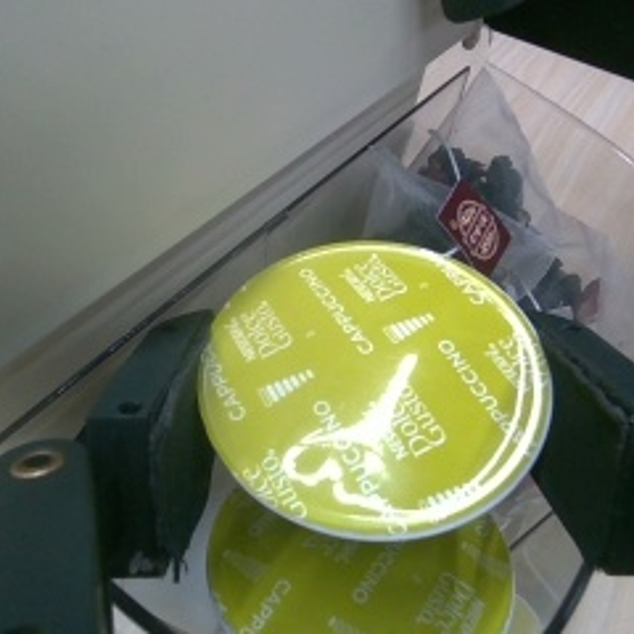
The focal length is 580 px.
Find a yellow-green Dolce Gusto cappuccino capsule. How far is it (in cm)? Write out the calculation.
Position in the image: (376, 376)
Endpoints: (202, 392), (550, 392)
Size in the image = 550 - 202 = 348 px
Real size ≈ 4.7 cm
Depth = focal length * real size / size in the image = 580 * 4.7 / 348 = 7.8 cm
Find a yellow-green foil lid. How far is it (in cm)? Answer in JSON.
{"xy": [299, 579], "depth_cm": 9.5}
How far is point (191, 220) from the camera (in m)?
0.095
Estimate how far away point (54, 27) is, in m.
0.063
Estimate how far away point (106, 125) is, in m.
0.074
